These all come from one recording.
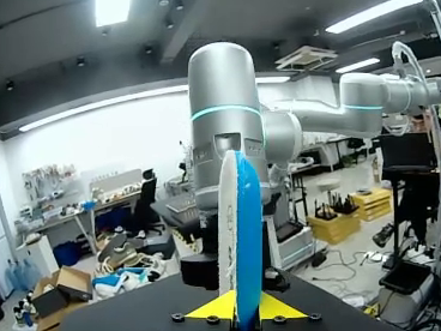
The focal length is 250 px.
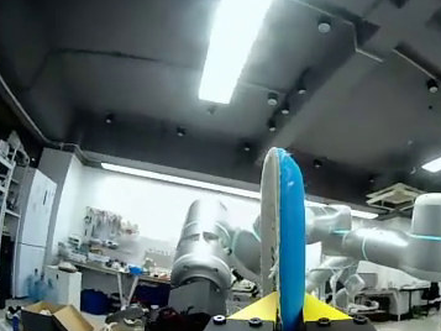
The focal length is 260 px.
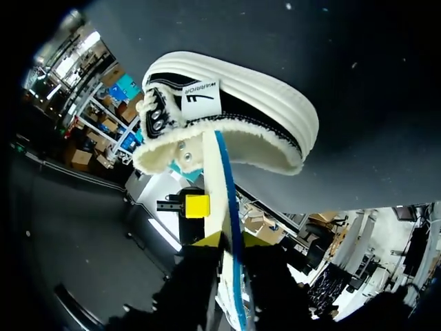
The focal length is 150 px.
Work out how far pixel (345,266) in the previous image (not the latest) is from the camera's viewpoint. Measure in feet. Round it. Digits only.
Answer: 4
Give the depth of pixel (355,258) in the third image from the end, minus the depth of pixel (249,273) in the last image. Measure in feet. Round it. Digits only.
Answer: 6
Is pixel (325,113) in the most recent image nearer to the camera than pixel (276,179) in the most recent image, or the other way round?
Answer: pixel (325,113) in the most recent image
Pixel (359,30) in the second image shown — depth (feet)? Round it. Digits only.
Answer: 7
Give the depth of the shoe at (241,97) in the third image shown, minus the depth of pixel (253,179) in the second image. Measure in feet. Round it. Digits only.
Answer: -15
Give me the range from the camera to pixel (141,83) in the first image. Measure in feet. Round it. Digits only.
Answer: 14
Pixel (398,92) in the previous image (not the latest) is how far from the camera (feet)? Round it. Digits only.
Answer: 9
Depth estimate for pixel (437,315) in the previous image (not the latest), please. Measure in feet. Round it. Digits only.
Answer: 11
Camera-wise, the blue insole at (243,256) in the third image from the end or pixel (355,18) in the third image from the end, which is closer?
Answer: blue insole at (243,256) in the third image from the end
